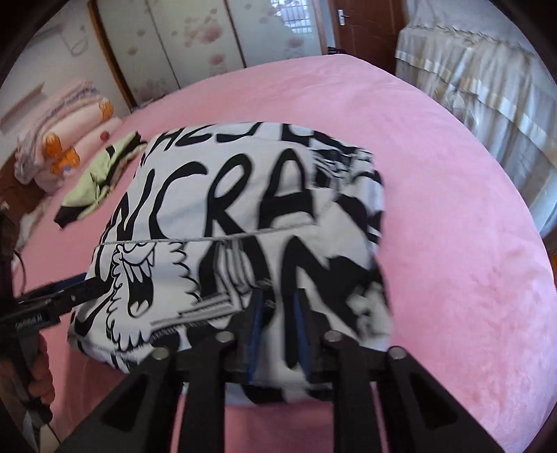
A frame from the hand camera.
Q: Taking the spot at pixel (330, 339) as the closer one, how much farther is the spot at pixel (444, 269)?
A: 0.060 metres
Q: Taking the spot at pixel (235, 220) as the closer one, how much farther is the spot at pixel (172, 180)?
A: 0.032 metres
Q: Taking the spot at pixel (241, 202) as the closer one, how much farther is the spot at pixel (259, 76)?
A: 0.499 metres
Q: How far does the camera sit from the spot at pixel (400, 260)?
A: 0.150 metres
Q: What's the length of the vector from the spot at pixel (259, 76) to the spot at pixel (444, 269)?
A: 0.903 metres
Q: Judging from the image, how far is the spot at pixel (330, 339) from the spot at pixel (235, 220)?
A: 0.118 metres
